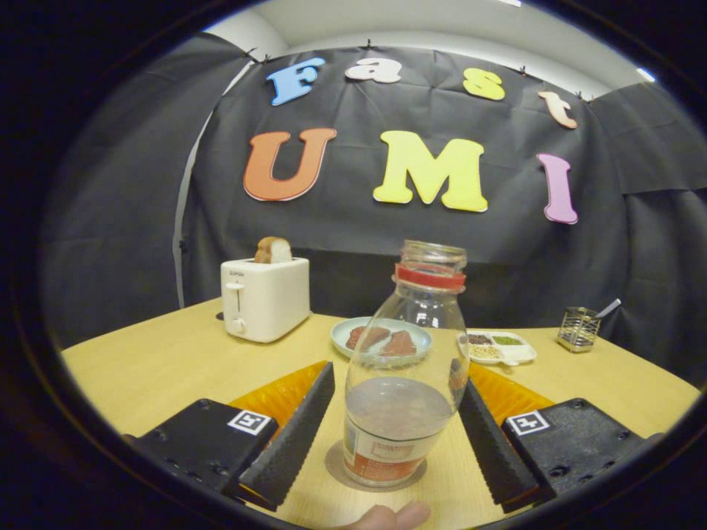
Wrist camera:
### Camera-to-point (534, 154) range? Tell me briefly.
Point (534, 154) lies at roughly 21.9 inches from the camera.

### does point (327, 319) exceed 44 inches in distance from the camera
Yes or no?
no

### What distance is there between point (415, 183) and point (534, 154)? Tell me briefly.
The distance from point (415, 183) to point (534, 154) is 18.9 inches.

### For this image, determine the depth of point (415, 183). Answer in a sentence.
The distance between the camera and point (415, 183) comes out to 25.1 inches.

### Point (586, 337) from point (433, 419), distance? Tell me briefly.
From point (586, 337) to point (433, 419) it is 22.3 inches.

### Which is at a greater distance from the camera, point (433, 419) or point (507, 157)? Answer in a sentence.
As for point (433, 419) and point (507, 157), the farther away is point (507, 157).

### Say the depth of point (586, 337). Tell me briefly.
The camera depth at point (586, 337) is 12.6 inches.

